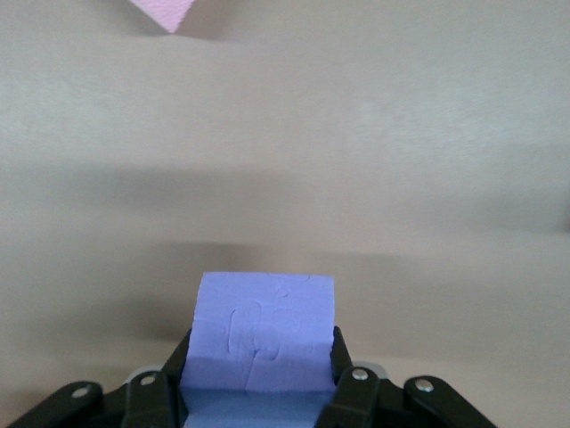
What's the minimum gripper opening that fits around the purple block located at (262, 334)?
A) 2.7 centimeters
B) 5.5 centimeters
B

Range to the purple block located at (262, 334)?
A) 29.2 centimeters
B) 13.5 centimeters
B

